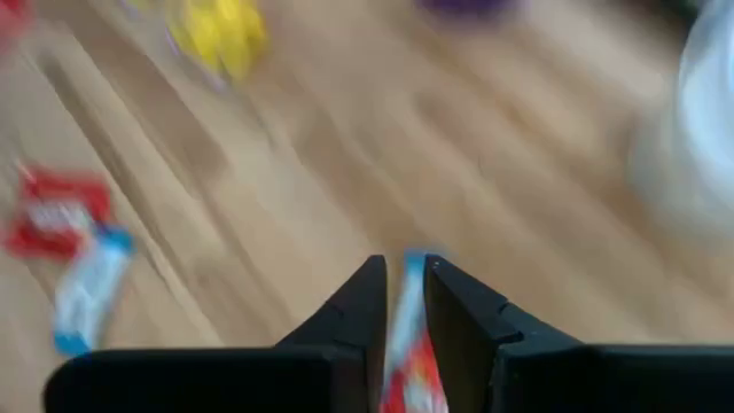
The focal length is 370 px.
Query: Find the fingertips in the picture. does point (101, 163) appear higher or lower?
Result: In the picture, point (101, 163) appears higher than the fingertips.
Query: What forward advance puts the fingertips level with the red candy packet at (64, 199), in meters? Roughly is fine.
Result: Still 0.19 m.
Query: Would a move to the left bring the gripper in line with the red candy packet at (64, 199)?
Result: Yep
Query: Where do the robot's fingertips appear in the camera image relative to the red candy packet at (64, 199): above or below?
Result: In the camera image, the robot's fingertips are below the red candy packet at (64, 199).
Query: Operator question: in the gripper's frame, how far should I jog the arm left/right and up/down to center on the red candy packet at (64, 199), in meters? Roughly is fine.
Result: The gripper should go 0.27 m left and 0.05 m down.
